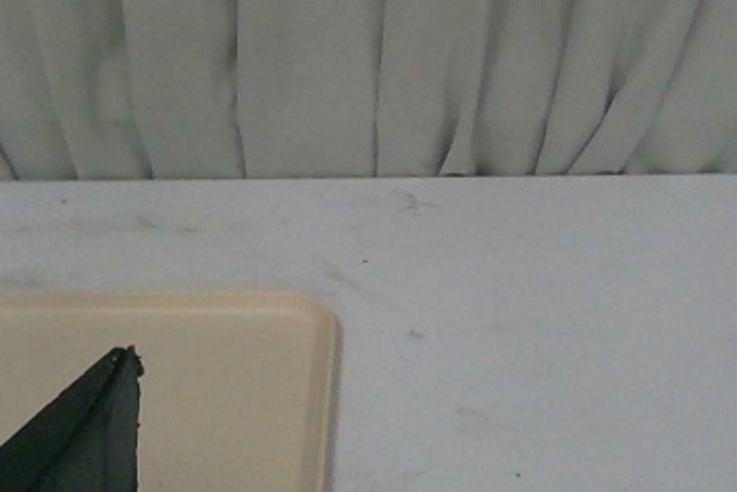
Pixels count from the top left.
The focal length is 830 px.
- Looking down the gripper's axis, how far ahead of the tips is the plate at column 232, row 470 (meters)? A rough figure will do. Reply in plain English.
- The axial distance from the jaws to the plate at column 232, row 470 is 0.20 m.
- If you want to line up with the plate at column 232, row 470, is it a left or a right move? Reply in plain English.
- Horizontally, the plate at column 232, row 470 is offset from the gripper to the left.
